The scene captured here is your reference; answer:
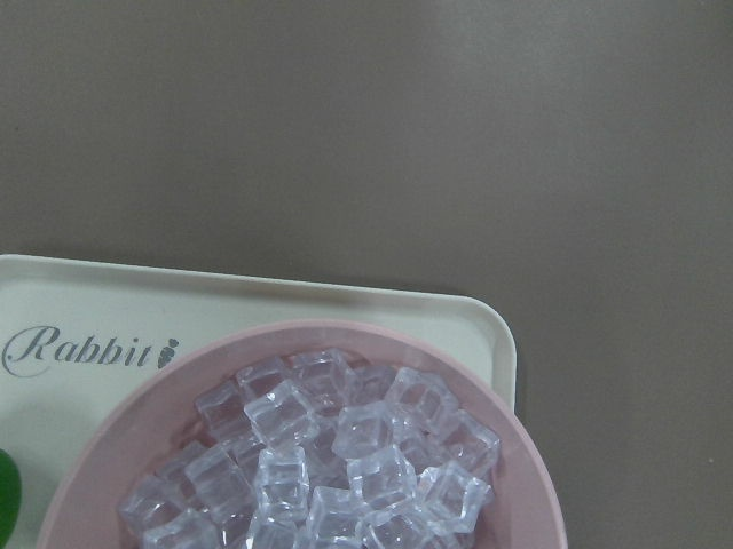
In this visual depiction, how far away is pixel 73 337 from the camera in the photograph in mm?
284

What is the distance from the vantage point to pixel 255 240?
308 millimetres

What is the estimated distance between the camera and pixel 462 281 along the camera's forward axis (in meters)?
0.325

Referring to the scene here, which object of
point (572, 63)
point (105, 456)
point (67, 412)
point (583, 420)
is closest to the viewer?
point (105, 456)

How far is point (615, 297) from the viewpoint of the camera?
1.113ft

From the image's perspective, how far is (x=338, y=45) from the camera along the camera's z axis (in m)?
0.330

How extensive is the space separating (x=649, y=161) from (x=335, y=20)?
0.225 meters

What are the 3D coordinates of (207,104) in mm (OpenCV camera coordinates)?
(-93, -102, 313)

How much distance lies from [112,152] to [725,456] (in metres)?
0.419

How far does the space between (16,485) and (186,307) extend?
116 millimetres

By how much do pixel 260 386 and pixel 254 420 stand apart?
0.59 inches

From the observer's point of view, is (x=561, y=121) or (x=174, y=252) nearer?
(x=174, y=252)

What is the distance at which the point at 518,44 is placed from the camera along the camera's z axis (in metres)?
0.349

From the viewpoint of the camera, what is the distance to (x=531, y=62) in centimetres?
34.9

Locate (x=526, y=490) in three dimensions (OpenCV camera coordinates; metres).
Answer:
(0.068, 0.091, 0.228)

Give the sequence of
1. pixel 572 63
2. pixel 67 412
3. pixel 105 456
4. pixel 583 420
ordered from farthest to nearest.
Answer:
pixel 572 63
pixel 583 420
pixel 67 412
pixel 105 456

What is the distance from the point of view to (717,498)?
335mm

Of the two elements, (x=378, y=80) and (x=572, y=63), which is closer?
(x=378, y=80)

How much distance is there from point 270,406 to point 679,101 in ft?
1.105

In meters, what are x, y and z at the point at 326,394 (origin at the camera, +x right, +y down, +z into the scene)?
(-0.018, 0.053, 0.242)

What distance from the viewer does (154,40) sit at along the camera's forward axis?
31.2 centimetres

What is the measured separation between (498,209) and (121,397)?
0.244 m

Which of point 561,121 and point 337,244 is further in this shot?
point 561,121
